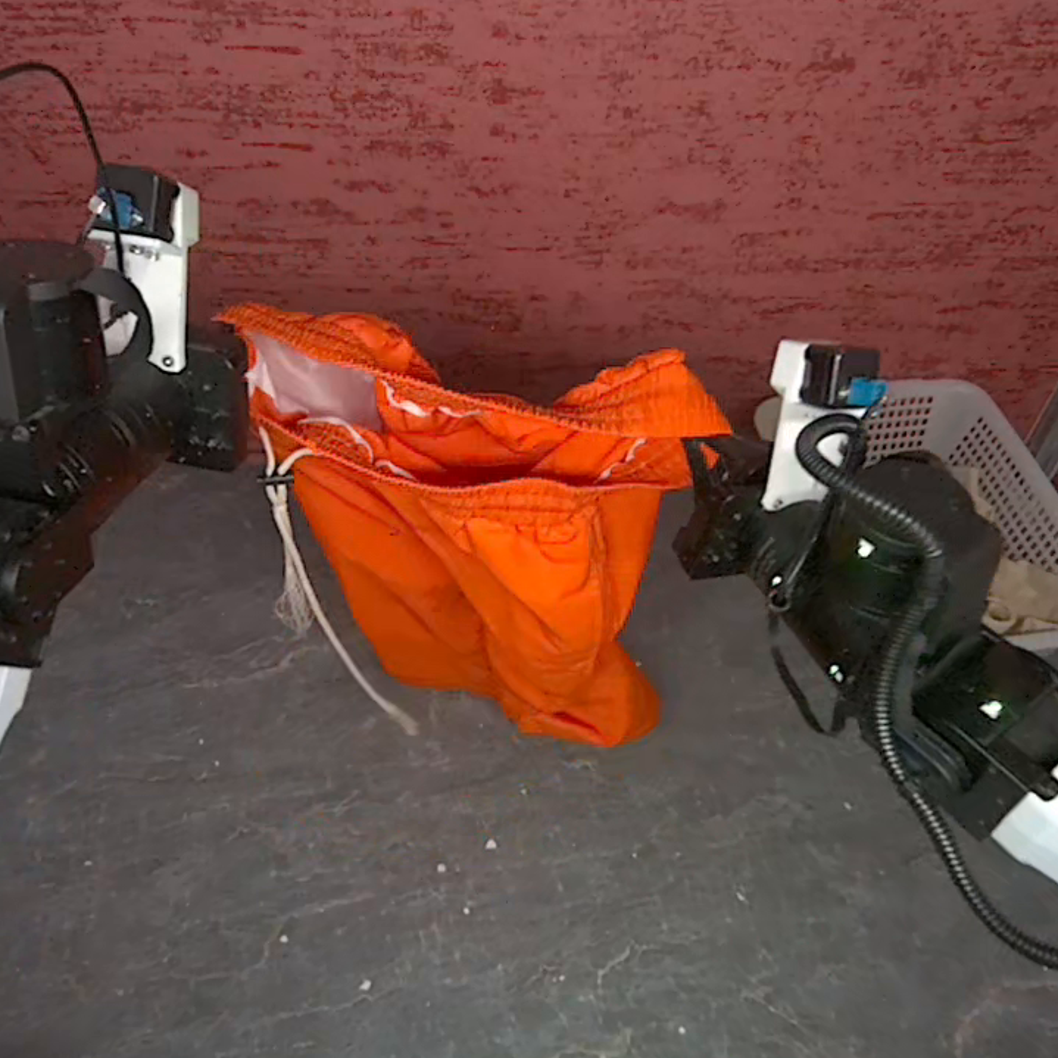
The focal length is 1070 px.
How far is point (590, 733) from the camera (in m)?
0.925
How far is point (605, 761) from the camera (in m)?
0.991
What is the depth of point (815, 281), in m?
1.082
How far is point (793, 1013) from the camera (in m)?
0.852
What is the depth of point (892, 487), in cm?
49.9
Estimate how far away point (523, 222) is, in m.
1.022
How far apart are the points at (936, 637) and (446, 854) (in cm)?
54.3
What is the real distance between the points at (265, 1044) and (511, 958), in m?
0.204
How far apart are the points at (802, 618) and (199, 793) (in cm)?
62.4
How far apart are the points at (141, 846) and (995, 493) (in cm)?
92.9
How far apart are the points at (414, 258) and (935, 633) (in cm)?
71.6
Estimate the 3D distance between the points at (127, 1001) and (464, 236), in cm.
74.2
